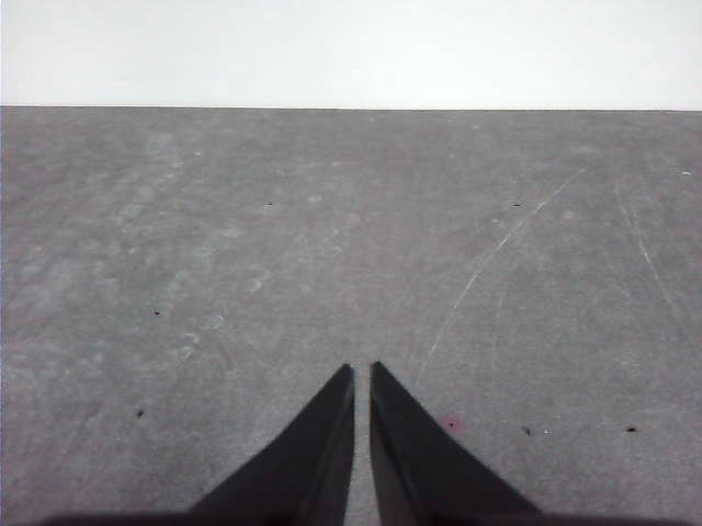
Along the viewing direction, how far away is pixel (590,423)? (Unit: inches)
Pixel (590,423) sits about 10.0 in away.
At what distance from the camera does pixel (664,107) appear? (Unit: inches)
About 27.1 in.
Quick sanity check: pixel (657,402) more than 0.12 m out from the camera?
yes
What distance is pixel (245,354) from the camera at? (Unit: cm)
Maybe 29.3 cm.
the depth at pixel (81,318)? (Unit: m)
The depth is 0.318 m.
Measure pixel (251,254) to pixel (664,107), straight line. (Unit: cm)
My estimate is 62.7 cm.
